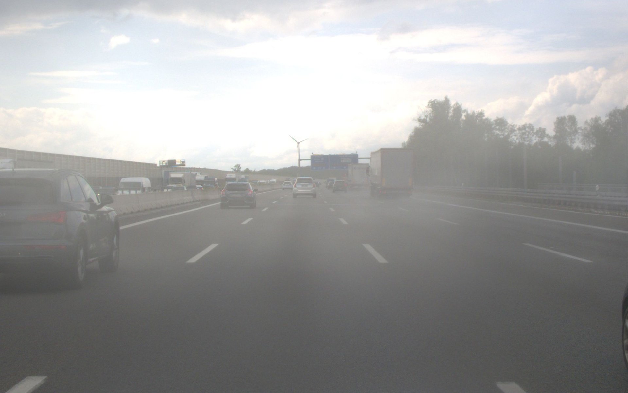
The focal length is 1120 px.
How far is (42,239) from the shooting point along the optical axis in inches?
510

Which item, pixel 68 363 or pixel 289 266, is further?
pixel 289 266

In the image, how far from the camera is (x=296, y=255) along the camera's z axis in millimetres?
22059

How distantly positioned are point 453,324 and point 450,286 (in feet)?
13.6

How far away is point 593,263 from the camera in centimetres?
1997

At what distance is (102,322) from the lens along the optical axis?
39.1ft

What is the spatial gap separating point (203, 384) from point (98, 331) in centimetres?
315

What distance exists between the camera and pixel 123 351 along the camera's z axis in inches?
389

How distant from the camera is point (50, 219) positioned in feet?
42.9

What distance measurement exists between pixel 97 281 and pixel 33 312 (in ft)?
11.6

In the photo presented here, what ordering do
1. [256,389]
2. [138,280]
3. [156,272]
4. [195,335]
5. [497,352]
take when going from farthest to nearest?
1. [156,272]
2. [138,280]
3. [195,335]
4. [497,352]
5. [256,389]

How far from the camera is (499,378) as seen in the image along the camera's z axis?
28.2 feet

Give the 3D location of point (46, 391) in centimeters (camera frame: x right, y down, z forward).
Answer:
(-190, 141, 805)

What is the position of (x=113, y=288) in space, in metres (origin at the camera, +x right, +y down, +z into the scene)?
(-2.70, 1.30, 15.29)

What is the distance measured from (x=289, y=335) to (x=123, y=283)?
6022 mm

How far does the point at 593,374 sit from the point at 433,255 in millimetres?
13485

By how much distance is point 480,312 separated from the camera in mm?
12854

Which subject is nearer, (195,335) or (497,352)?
(497,352)

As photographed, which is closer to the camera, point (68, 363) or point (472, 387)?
point (472, 387)

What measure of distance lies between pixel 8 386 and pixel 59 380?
1.44ft

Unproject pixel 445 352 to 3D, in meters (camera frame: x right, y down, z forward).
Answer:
(1.17, 1.38, 9.78)

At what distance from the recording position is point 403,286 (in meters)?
15.8

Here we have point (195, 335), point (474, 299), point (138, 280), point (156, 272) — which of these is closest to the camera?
point (195, 335)
